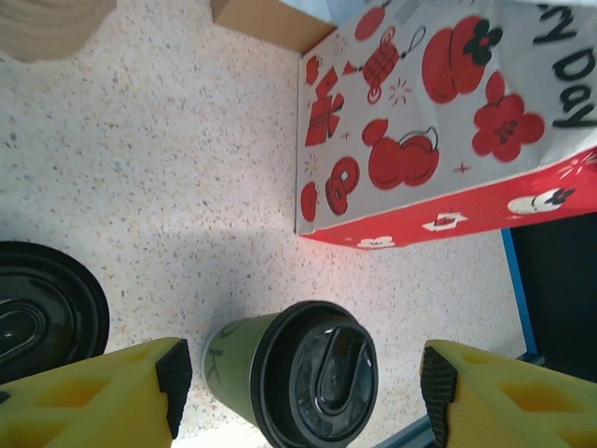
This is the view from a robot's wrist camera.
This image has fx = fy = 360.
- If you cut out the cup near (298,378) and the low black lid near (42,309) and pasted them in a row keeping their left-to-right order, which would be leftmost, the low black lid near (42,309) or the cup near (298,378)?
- The low black lid
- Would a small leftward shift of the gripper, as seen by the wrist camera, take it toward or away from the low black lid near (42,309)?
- Toward
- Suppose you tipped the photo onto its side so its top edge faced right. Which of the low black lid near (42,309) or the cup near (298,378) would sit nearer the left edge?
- The cup
